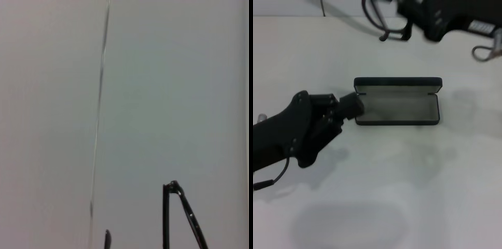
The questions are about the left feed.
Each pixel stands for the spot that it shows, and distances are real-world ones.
Query: Distance, the spot at [19, 47] to the spot at [95, 235]? Reply in plain English.
Result: The distance of the spot at [19, 47] from the spot at [95, 235] is about 37.5 cm.
Query: So how far is the spot at [2, 51] from the spot at [132, 200]? Reply in plain English.
Result: distance from the spot at [2, 51] to the spot at [132, 200] is roughly 36.7 cm
Query: Please tell me the depth of the spot at [95, 235] as seen from the camera. Reply in plain English.
Result: Seen from the camera, the spot at [95, 235] lies at a depth of 58.5 cm.
Query: Quick one: depth of the spot at [185, 237]? Reply in plain English.
Result: From the viewpoint of this photo, the spot at [185, 237] is 61.3 cm away.
Query: what is distance of the spot at [132, 200] to the camera
Reply in plain English.
Result: Relative to the camera, the spot at [132, 200] sits at a depth of 60.5 cm.
Query: Tell me how far into the scene the spot at [19, 47] sits, measured from the camera. Reply in plain English.
Result: The distance from the camera to the spot at [19, 47] is 60.1 cm.
Query: Where along the depth axis is the spot at [2, 51], counting from the camera? Reply in plain English.
Result: The camera is separated from the spot at [2, 51] by 59.4 cm.
